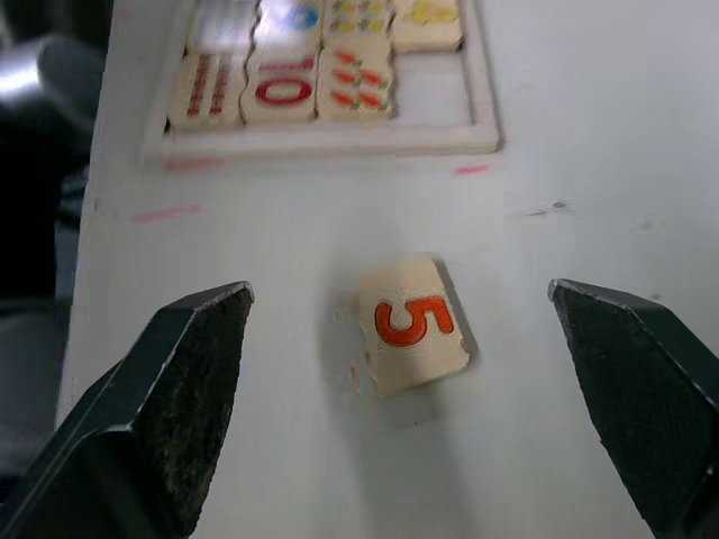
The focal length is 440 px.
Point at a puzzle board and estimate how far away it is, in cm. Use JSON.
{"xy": [251, 87], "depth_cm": 16.6}
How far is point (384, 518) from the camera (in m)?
0.109
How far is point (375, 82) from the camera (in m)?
0.163
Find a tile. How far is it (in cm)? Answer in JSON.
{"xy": [210, 79], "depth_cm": 16.9}
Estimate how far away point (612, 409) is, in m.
0.079
